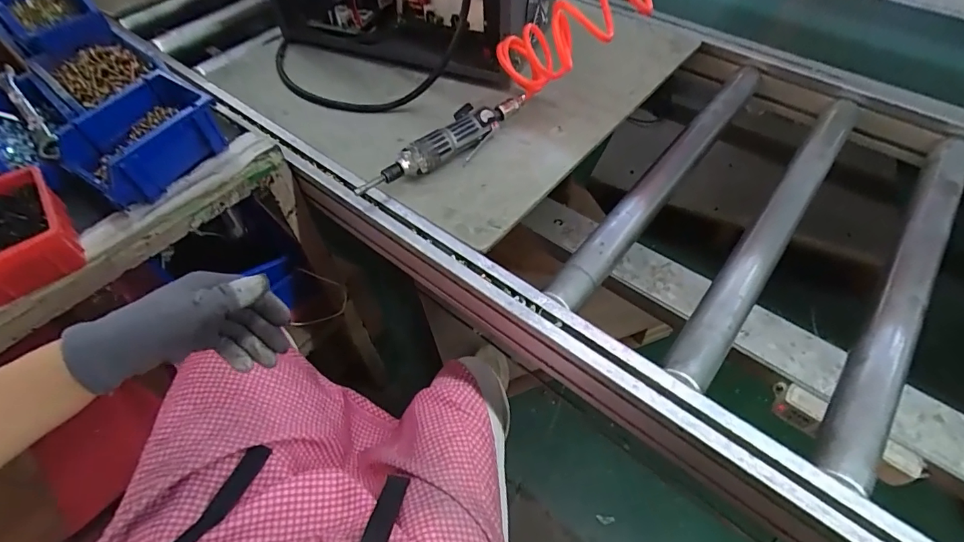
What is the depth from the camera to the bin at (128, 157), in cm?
57.1
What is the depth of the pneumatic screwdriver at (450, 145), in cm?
61.7
